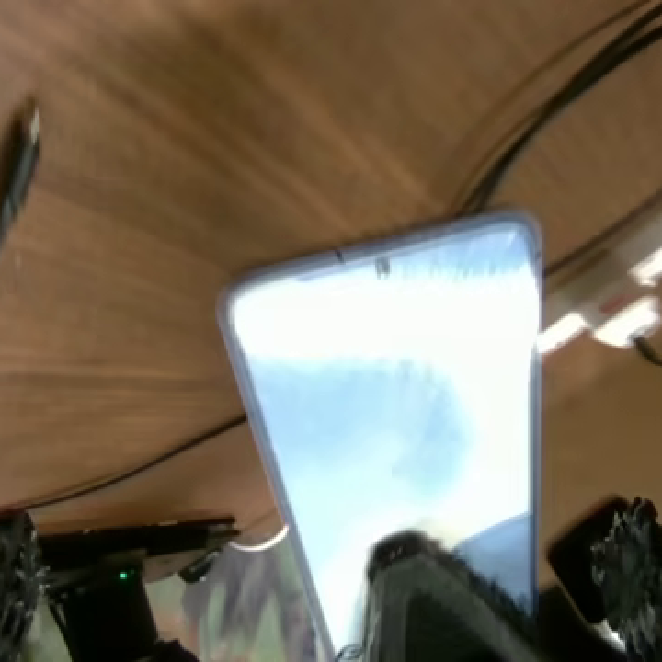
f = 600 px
[request] What move do the gripper fingers need, in their own frame, to reach the phone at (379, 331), in centimetres? Answer in a sentence.
[reply] Relative to the jaws and in their own frame, the phone is 1.1 centimetres to the right, 1.2 centimetres up and 5.3 centimetres forward.
